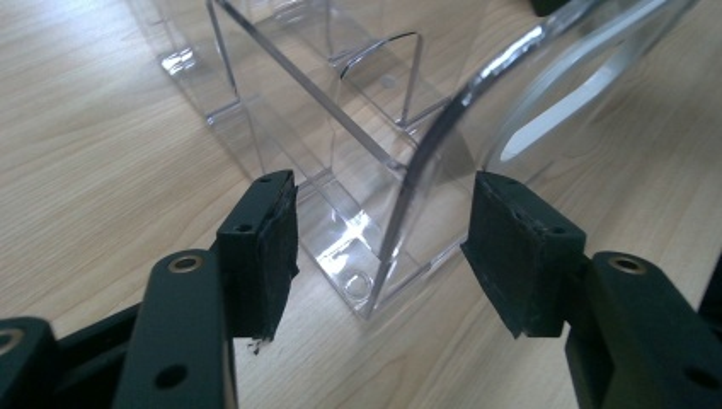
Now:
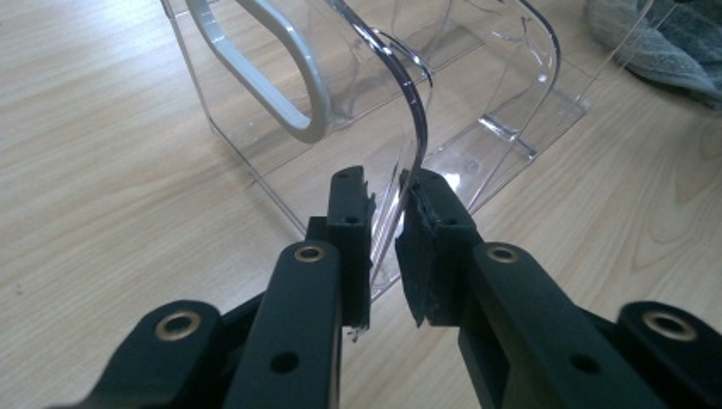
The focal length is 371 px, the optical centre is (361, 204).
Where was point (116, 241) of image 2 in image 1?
[39, 183]
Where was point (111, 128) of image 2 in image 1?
[36, 86]
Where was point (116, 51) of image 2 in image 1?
[43, 18]
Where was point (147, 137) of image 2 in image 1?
[73, 92]
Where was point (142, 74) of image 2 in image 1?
[69, 37]
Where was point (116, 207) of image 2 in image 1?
[40, 154]
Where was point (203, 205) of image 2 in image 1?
[127, 148]
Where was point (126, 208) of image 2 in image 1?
[50, 155]
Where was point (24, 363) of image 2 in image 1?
out of view
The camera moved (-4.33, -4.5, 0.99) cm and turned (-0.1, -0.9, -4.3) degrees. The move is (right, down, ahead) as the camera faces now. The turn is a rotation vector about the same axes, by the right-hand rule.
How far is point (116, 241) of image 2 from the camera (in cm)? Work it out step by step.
Same point in image 1: (39, 183)
Lens distortion: small
With the camera's turn undone = (39, 183) rotated by (0.1, 0.9, 4.3) degrees = (51, 159)
Shift in y = 159 - 241 = -82 px
Pixels from centre = 159 - 204 = -45 px
Depth = (focal length * move down - pixels from centre * move ahead) / shift = (371 * (-4.5) - (-45) * 0.99) / (-82) = (-1669.5 - (-44.55)) / (-82) = -1624.95 / (-82) = 19.8 cm
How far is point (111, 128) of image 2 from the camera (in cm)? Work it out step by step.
Same point in image 1: (36, 86)
Lens distortion: small
With the camera's turn undone = (36, 86) rotated by (0.1, 0.9, 4.3) degrees = (56, 63)
Shift in y = 63 - 128 = -65 px
Pixels from centre = 63 - 204 = -141 px
Depth = (focal length * move down - pixels from centre * move ahead) / shift = (371 * (-4.5) - (-141) * 0.99) / (-65) = (-1669.5 - (-139.59)) / (-65) = -1529.91 / (-65) = 23.5 cm
